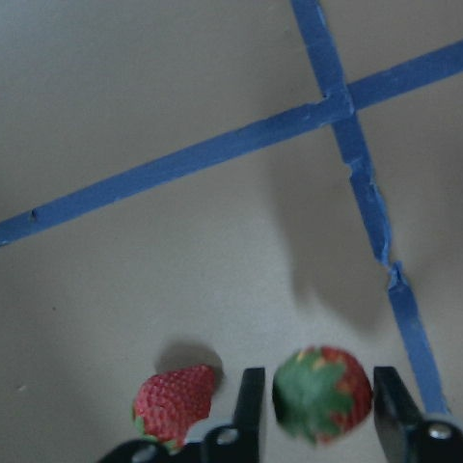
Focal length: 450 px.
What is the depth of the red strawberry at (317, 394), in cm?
14.7
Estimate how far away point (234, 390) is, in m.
0.201
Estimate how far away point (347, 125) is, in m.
0.163
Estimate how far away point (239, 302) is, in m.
0.188
